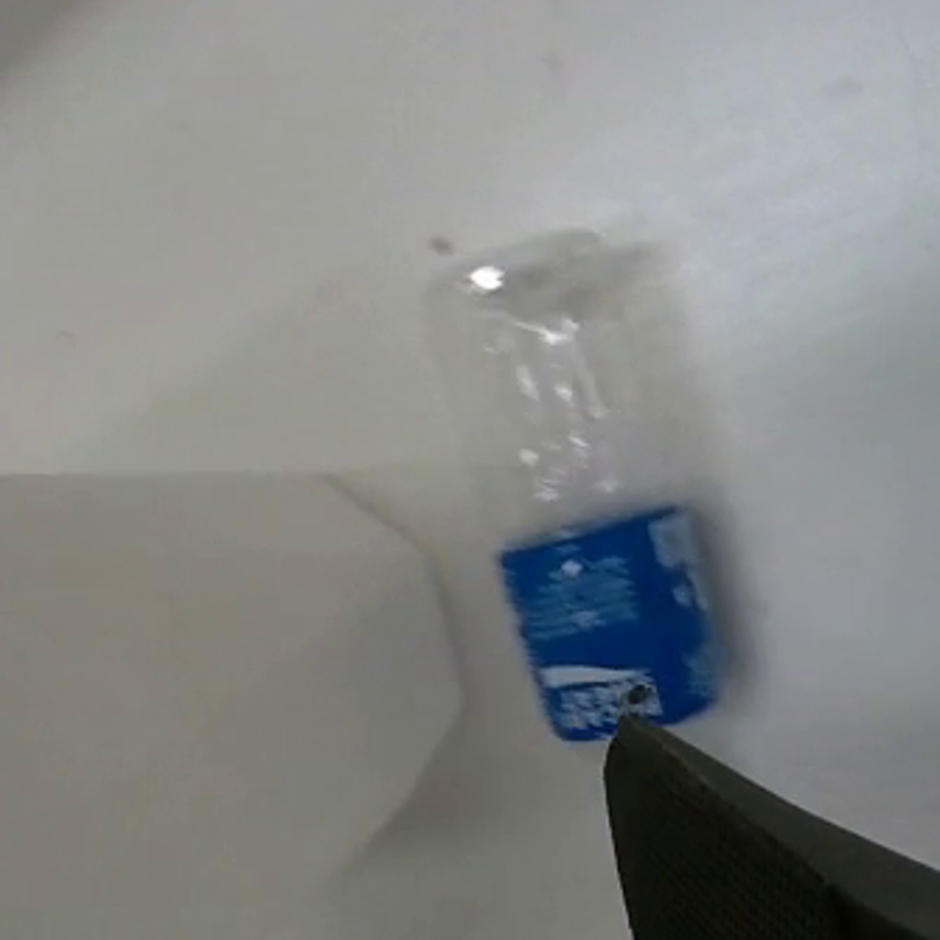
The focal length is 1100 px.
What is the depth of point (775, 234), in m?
0.35
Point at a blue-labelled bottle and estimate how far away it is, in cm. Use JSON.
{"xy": [545, 326], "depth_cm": 40.1}
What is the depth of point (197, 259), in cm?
48.1
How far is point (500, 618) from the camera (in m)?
0.44
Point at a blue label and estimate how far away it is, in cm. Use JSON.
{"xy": [610, 599], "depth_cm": 34.9}
